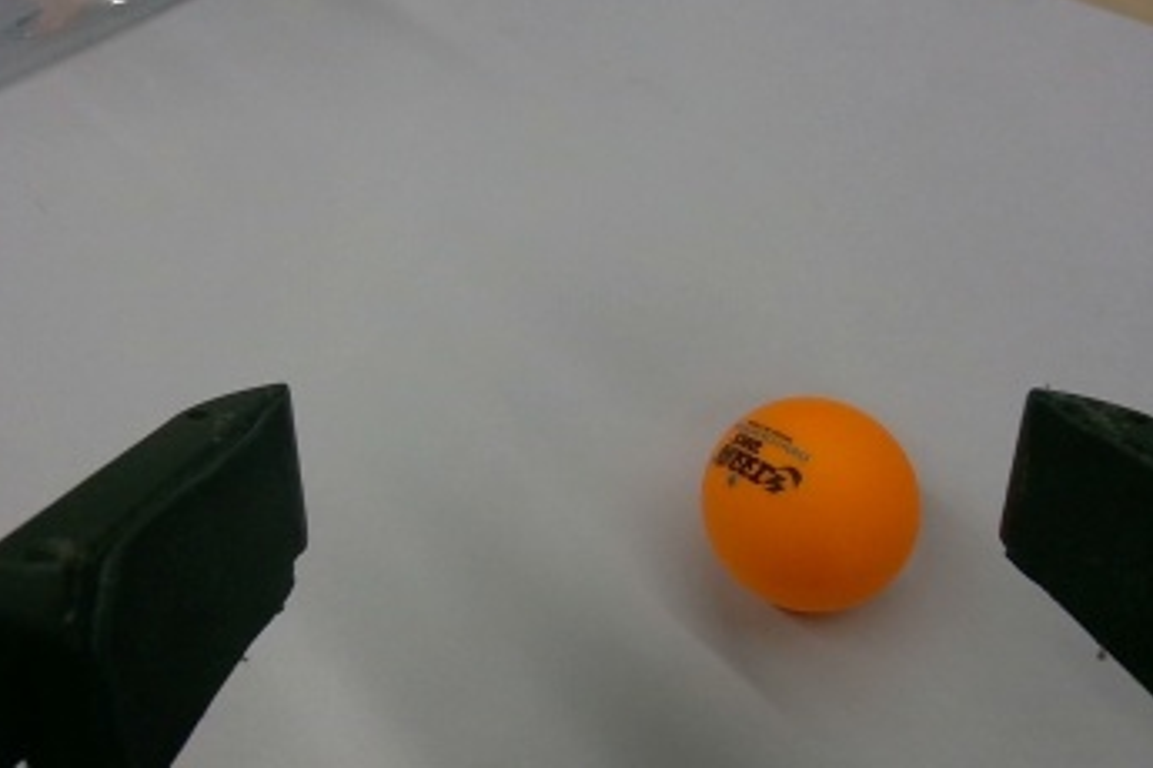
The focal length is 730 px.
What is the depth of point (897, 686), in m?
0.14
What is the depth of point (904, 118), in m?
0.23
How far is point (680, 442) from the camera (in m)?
0.17
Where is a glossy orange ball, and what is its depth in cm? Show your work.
Pixel: (810, 505)
Edge pixels: (703, 507), (920, 507)
Apparent span = 920 − 703 = 217 px
True span ≈ 3.7 cm
Depth = focal length × true span ÷ apparent span = 730 × 3.7 ÷ 217 = 12.4 cm
